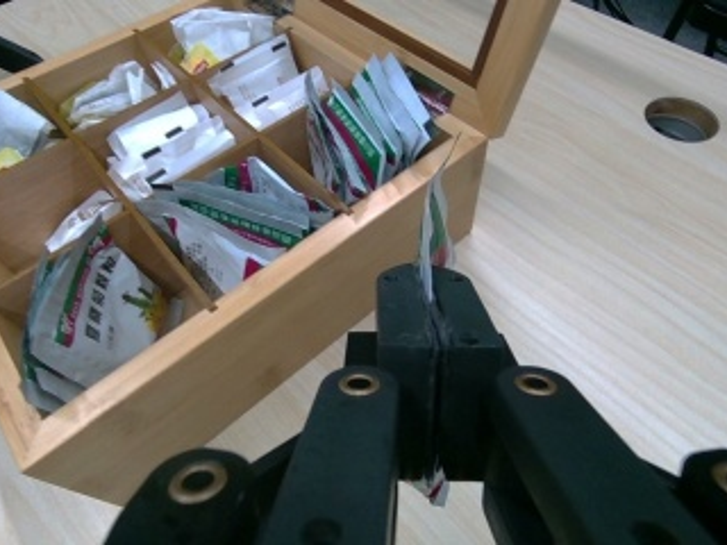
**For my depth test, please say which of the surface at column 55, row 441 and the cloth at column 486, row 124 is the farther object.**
I can't find the cloth in this picture.

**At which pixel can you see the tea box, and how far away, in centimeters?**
column 237, row 341, 20.0 cm

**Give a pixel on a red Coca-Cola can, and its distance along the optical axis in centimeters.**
I don't see the red Coca-Cola can anywhere in the frame.

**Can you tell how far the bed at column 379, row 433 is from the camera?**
I can't spot any bed.

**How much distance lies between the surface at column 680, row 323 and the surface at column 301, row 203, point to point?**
approx. 20.8 cm

